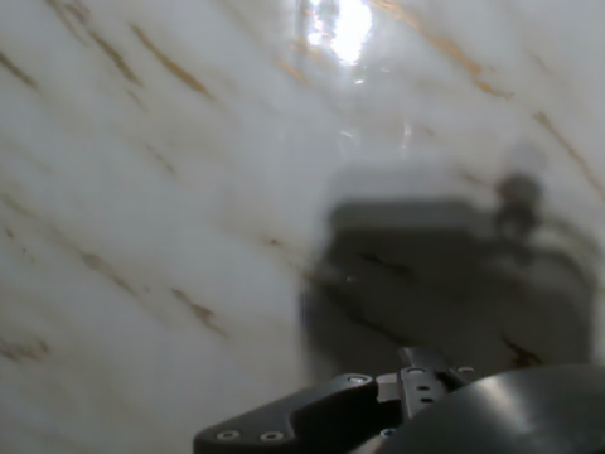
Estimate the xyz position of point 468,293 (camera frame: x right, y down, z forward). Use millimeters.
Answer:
(125, 50, 424)

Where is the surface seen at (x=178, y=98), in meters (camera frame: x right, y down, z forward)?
(-0.088, -0.091, 0.411)

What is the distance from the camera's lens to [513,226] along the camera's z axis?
1.351ft

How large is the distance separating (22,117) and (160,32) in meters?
0.120

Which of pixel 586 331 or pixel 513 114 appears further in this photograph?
pixel 586 331

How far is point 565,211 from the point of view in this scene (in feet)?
1.336

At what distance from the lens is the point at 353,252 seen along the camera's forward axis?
42.5cm

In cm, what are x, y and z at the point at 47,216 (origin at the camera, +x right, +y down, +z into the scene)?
(-19.2, -0.8, 43.8)

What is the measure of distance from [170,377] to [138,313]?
5.8cm

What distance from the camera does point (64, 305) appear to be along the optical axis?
453mm

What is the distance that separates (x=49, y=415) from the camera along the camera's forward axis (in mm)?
477

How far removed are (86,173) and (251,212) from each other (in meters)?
0.125

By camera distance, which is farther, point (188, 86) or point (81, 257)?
point (81, 257)

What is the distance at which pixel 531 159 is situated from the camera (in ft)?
1.318

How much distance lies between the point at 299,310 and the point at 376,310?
5.9 centimetres

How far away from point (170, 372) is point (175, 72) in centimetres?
23.1

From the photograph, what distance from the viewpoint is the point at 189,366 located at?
0.456 m

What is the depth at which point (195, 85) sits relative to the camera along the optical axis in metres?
0.408

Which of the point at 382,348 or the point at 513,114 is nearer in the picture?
the point at 513,114

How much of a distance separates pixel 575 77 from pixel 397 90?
0.400ft

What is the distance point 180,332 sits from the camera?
450mm
